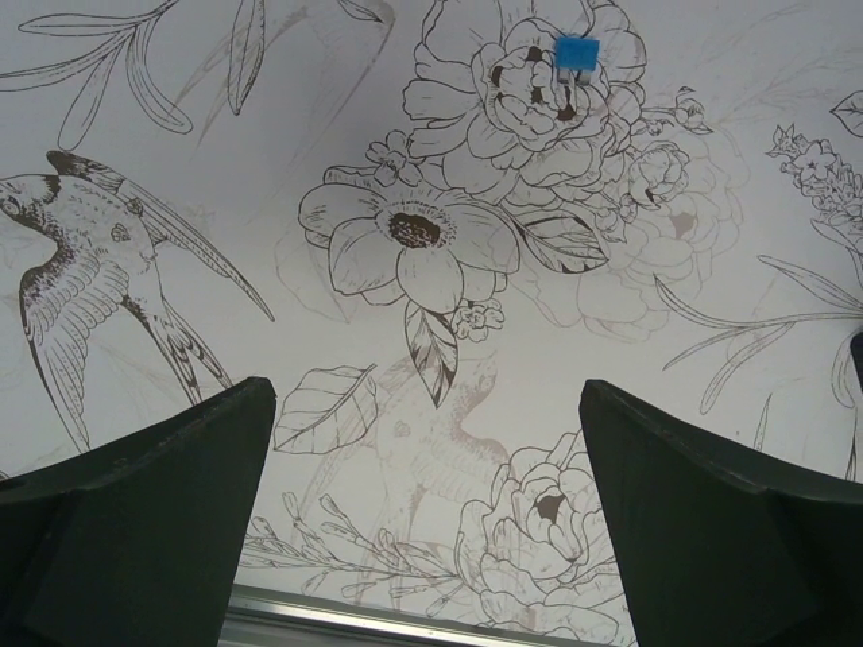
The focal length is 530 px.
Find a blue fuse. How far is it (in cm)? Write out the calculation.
Position in the image: (576, 54)
Edges: (556, 60), (596, 60)
Size in pixels = 596 - 556 = 40 px
True size: about 1.8 cm
Distance = focal length * true size / size in pixels = 530 * 1.8 / 40 = 23.9 cm
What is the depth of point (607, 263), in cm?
25.0
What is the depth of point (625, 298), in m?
0.254
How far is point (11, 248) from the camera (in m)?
0.216
